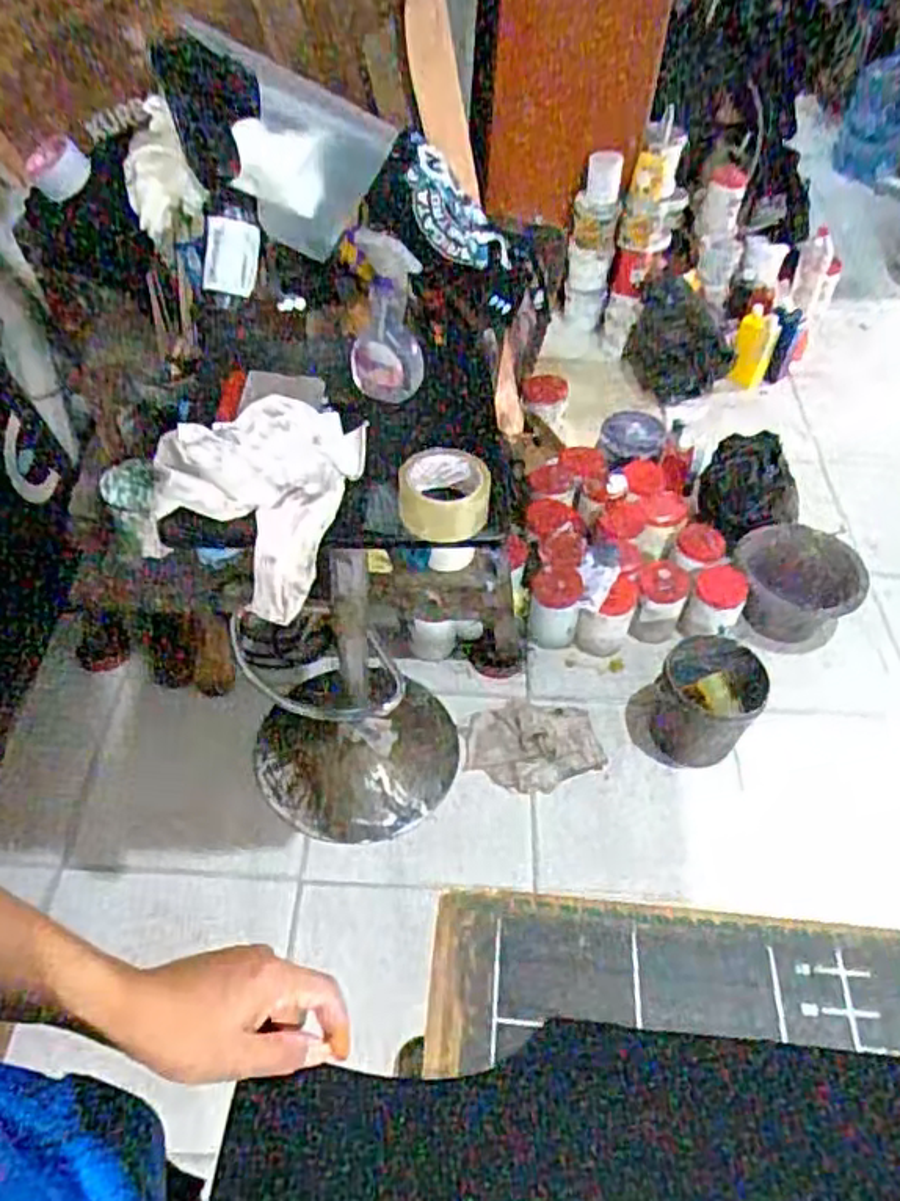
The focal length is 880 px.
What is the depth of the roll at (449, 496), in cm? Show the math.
Opposite edges: (443, 448), (443, 545)
Actual size ~ 10.4 cm
Size in pixels = 545 - 448 = 97 px
Depth = focal length * actual size / size in pixels = 880 * 10.4 / 97 = 94.4 cm
